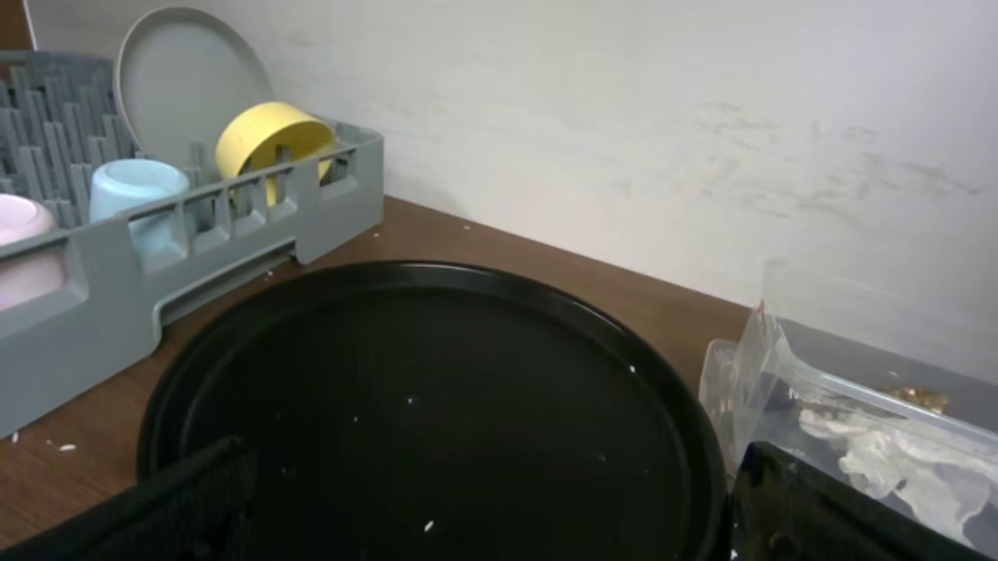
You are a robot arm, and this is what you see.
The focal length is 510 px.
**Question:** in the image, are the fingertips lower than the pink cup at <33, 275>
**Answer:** Yes.

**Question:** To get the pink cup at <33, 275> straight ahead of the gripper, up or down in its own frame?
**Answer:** To aim directly at the pink cup at <33, 275>, the end effector must shift, in its own frame, down.

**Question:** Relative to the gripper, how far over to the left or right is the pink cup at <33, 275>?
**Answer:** 10.1 in to the left, more or less.

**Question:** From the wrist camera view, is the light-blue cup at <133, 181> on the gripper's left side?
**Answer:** yes

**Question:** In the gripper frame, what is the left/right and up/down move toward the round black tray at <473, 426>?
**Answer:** Move 0.6 in to the left and 6.3 in down.

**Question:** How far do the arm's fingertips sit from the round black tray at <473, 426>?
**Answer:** About 10.0 in.

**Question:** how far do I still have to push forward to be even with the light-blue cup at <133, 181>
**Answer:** 10.7 in in the pointing direction.

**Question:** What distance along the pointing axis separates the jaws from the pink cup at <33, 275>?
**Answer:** About 7.1 in along the axis.

